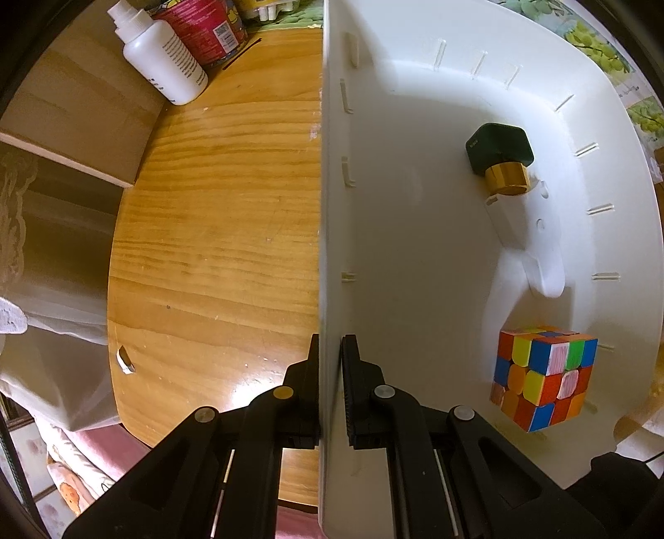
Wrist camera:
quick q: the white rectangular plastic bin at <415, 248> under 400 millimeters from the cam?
Yes.
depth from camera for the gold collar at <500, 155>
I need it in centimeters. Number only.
13.6
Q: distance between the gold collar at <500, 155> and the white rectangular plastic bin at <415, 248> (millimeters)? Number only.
98
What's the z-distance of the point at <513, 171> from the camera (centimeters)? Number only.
13.8
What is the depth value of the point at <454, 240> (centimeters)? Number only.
17.8
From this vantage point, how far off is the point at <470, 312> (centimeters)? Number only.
17.5
